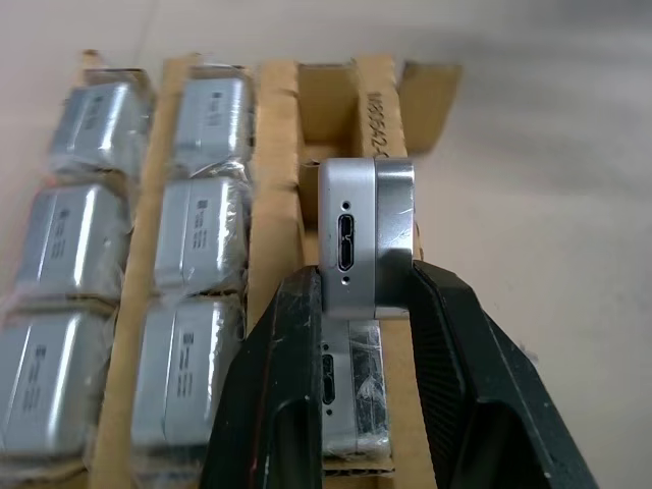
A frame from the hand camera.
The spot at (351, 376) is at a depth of 111 mm.
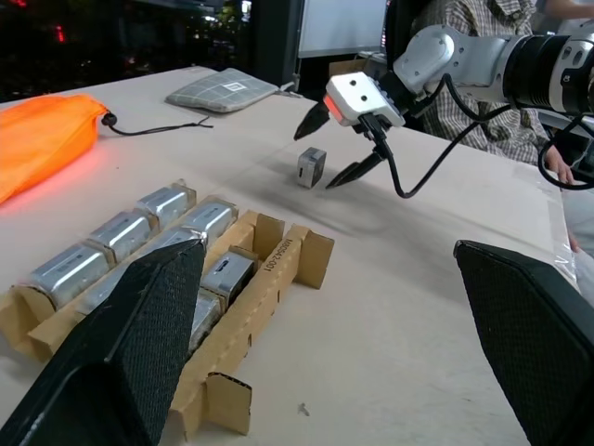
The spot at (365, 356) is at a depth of 260 mm.
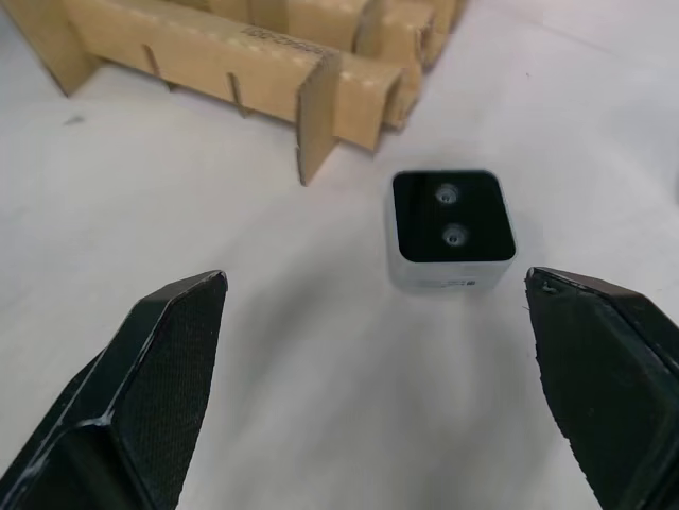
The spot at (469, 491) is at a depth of 116 mm.
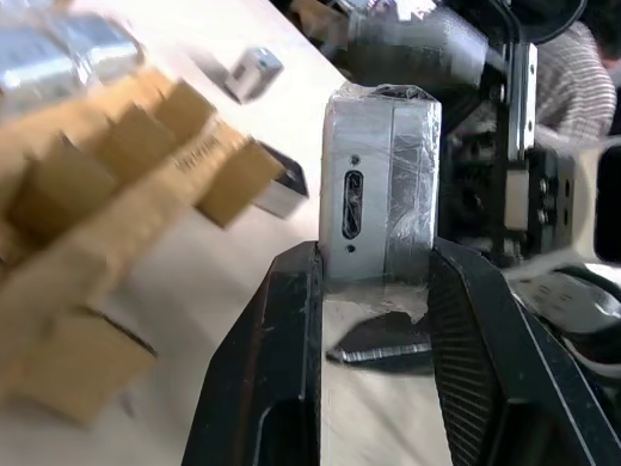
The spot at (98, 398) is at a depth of 138 mm.
